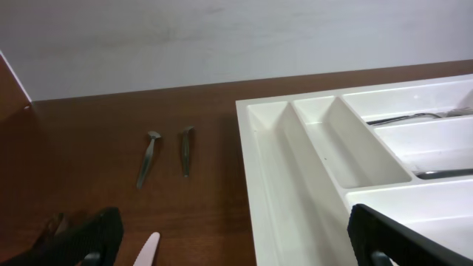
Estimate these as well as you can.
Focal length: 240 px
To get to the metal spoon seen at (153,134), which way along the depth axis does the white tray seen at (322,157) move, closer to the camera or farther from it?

farther

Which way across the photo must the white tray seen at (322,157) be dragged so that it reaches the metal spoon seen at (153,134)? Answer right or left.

left

